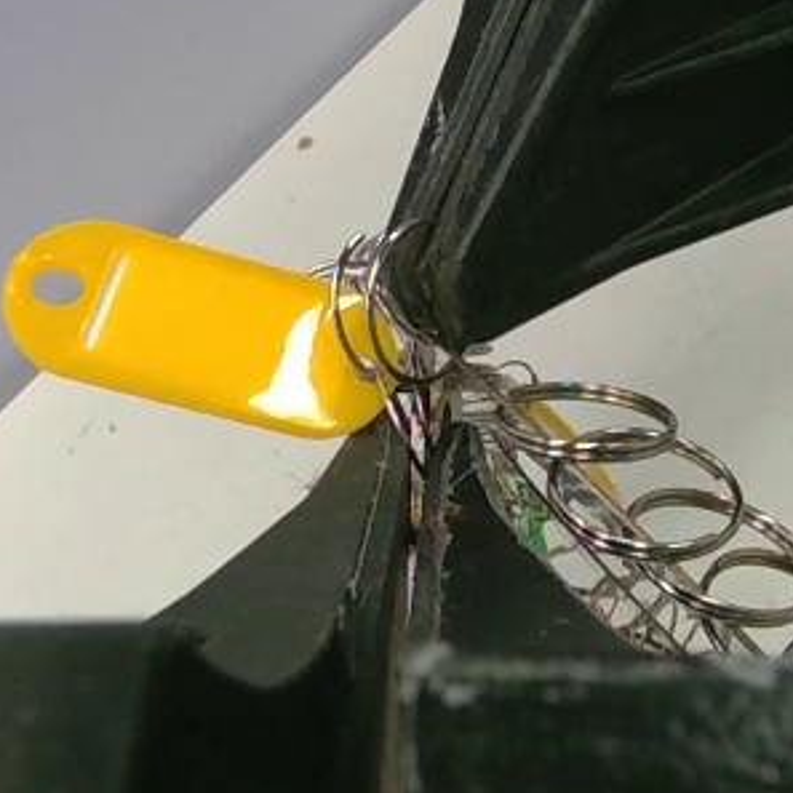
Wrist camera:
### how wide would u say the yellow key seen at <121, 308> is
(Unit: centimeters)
2.0 cm

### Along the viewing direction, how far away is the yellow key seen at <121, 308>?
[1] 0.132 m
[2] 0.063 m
1

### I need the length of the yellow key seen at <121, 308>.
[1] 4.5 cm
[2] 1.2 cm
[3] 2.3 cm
1

